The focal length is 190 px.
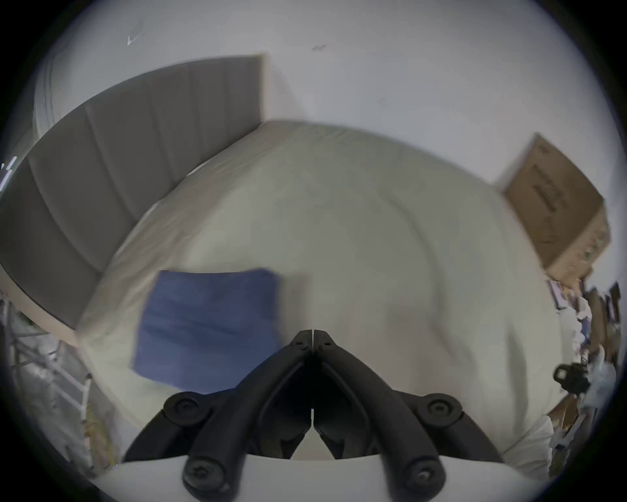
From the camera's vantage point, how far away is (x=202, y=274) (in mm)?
276

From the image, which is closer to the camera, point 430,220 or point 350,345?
point 350,345

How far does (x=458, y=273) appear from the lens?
34.0 cm

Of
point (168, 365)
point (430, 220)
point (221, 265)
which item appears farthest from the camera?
point (430, 220)

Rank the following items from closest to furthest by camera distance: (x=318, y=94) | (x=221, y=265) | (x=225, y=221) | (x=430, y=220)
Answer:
(x=221, y=265), (x=225, y=221), (x=430, y=220), (x=318, y=94)

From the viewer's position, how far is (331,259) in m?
0.327

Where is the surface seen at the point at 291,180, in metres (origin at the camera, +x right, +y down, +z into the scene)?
(-0.059, -0.188, 0.462)

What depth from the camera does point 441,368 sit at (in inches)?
8.69

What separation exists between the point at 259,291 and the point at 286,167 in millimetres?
384

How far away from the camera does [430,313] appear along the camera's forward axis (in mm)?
280

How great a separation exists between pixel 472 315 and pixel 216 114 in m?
0.936

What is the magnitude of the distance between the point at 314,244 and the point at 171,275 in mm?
272

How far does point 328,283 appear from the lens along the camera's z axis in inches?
11.76

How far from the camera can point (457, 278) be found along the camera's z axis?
0.331 meters

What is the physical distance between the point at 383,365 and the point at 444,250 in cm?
30.8

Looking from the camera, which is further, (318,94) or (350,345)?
(318,94)

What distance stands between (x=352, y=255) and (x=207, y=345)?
28.2 cm

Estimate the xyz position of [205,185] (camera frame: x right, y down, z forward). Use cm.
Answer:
(-29.5, -18.2, 43.1)

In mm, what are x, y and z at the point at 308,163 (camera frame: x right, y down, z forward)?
(-18, -270, 527)

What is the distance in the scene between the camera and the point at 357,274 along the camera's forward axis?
31.5 cm

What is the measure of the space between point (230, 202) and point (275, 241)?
0.165m

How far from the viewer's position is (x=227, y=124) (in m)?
0.558
